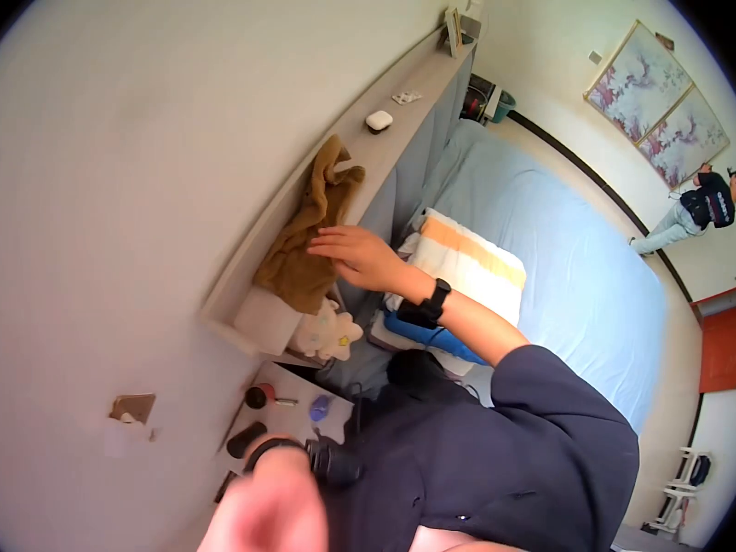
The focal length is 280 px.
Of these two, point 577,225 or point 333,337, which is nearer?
point 333,337

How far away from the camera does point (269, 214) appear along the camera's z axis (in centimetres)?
42.6

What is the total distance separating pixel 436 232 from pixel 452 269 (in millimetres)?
115

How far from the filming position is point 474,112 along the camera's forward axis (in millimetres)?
1353

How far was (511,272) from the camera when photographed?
817 mm

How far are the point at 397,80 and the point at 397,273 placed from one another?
0.640 m

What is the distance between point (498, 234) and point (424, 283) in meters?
0.891

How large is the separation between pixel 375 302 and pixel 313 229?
1.475ft

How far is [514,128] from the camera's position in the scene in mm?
1797

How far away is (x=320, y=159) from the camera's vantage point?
1.475 ft

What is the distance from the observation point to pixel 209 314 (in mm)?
381

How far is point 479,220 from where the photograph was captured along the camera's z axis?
1127mm

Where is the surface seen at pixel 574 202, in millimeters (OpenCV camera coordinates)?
(1228, -458, 1306)

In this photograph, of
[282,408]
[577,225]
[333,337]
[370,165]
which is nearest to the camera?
[370,165]

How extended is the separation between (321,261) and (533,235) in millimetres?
1094

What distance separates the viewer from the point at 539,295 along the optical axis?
3.530 ft

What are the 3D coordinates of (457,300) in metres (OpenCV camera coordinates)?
(0.132, 0.035, 0.403)

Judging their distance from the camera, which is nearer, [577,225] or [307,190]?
[307,190]

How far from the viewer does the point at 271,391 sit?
0.820 metres

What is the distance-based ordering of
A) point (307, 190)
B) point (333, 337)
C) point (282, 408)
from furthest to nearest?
point (282, 408)
point (333, 337)
point (307, 190)

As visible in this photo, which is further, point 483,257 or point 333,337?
point 483,257

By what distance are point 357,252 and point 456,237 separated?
0.505m

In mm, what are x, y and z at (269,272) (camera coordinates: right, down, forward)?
(-168, -8, 468)
